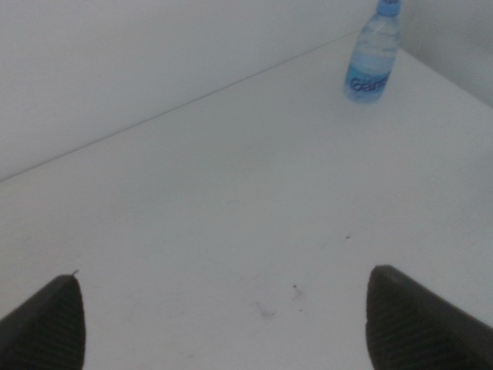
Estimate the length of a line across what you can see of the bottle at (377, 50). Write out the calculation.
Actual span ~ 5.9 cm
Endpoints: (356, 44), (394, 56)
Span in the image = sqrt((394 - 356)**2 + (56 - 44)**2) = 40 px
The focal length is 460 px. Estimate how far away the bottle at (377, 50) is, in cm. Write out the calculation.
Depth = focal length * actual span / span in the image = 460 * 5.9 / 40 = 67.8 cm
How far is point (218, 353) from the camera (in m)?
0.500
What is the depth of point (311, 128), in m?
0.715
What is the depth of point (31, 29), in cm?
53.3
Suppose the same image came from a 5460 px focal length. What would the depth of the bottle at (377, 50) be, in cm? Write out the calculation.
Depth = focal length * actual span / span in the image = 5460 * 5.9 / 40 = 805.4 cm
